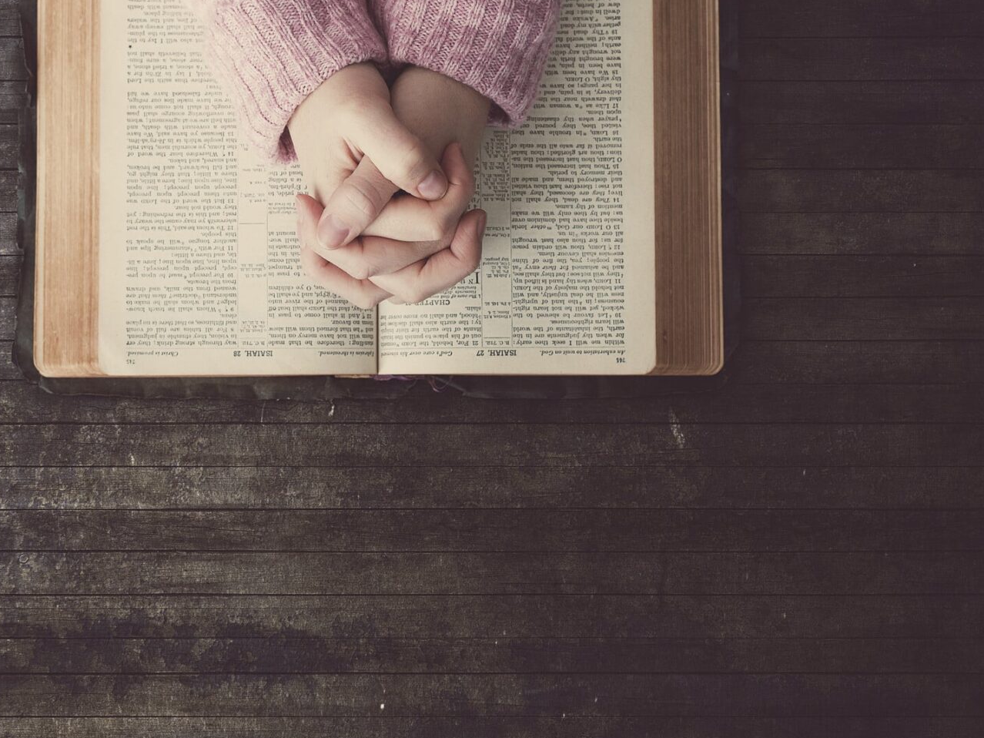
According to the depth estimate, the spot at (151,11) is 49.6 cm from the camera.
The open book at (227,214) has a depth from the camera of 49.5 cm.
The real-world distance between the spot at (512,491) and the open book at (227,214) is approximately 19.1 cm.
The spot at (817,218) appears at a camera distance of 51.3 cm.
